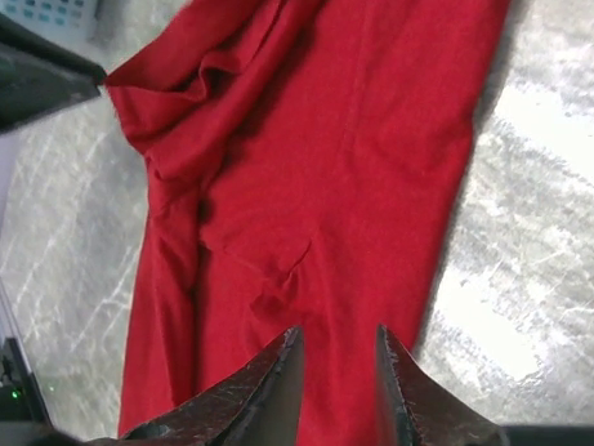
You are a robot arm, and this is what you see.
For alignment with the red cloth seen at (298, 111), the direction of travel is left.
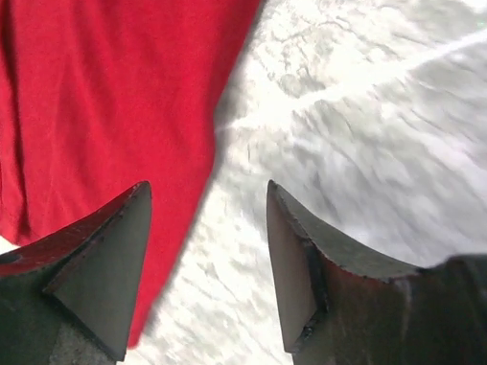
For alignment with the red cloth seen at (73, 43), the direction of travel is left.
